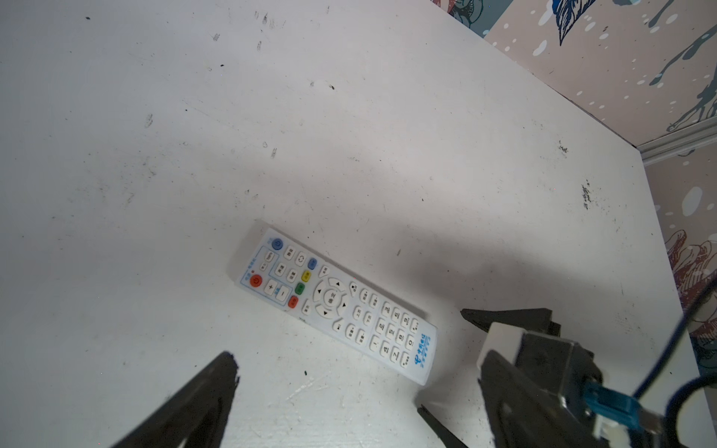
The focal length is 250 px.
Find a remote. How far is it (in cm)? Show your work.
Position in the image: (295, 280)
Edges: (252, 255), (432, 361)
Span in pixels = √((432 − 252)² + (361 − 255)²) = 209 px
Real span ≈ 18.4 cm
Distance = focal length × real span ÷ span in pixels = 250 × 18.4 ÷ 209 = 22.0 cm
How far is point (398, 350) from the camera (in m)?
0.23
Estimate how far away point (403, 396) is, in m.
0.23
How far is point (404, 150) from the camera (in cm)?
31.2
